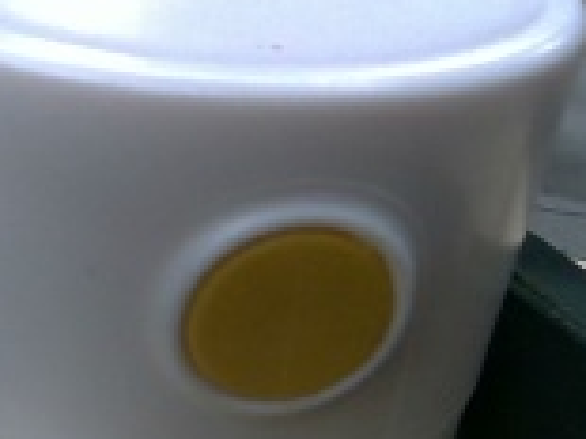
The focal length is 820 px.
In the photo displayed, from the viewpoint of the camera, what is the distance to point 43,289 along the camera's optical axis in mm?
47

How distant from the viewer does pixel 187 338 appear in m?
0.05

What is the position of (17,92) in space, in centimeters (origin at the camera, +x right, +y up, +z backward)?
(-1.4, 0.7, -4.2)

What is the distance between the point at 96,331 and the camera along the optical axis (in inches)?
1.88

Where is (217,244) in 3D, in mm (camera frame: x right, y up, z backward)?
(-4, -1, -45)

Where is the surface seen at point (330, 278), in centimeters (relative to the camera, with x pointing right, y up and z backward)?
(0.2, -0.3, -4.9)

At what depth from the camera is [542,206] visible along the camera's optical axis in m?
1.76

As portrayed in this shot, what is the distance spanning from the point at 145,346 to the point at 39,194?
11 millimetres

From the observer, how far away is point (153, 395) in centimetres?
5.0

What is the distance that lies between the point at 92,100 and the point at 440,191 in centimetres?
2.1

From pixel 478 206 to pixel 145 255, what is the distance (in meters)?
0.02

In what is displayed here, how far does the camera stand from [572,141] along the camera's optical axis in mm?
2002

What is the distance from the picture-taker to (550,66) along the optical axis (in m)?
0.05

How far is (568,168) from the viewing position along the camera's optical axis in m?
1.90

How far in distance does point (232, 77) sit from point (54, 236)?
13mm

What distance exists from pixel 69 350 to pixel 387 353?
2.0cm

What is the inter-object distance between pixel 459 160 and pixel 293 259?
0.01 meters

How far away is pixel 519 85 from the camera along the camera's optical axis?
50 mm
